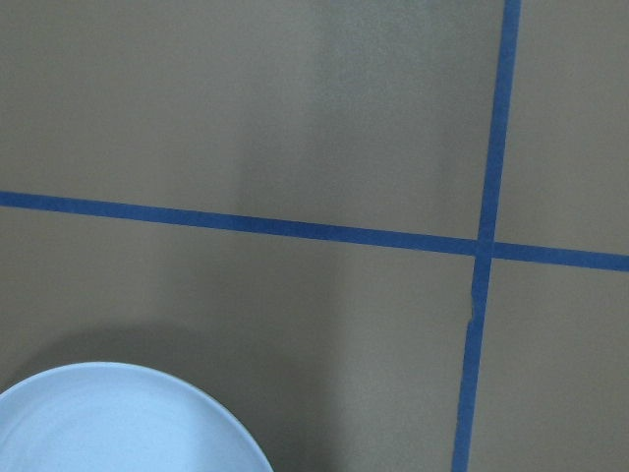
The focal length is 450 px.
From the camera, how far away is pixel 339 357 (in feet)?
0.939

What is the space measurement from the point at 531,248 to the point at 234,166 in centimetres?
19.1

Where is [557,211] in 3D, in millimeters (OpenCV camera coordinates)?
(147, -14, 275)

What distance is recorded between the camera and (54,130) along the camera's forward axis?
298mm

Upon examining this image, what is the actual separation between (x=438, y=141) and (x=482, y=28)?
0.073m

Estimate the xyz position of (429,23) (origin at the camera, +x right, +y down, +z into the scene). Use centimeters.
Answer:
(7.0, -13.0, 28.0)

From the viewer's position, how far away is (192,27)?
0.291 metres

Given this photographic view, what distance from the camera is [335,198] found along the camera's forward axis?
285mm

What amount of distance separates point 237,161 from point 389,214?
0.102 meters

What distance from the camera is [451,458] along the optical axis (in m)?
0.282

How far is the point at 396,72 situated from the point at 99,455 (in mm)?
309

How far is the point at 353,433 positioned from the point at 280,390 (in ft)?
0.173

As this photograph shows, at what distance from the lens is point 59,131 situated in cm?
29.8

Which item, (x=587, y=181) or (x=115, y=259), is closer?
(x=587, y=181)

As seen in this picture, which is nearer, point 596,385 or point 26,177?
point 596,385

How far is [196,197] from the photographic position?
0.292m

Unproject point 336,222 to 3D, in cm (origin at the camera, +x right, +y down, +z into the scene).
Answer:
(1.3, -0.7, 28.5)

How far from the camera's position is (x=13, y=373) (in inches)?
11.93

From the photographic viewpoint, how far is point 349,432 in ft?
0.940

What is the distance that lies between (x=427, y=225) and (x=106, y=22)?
24.4cm
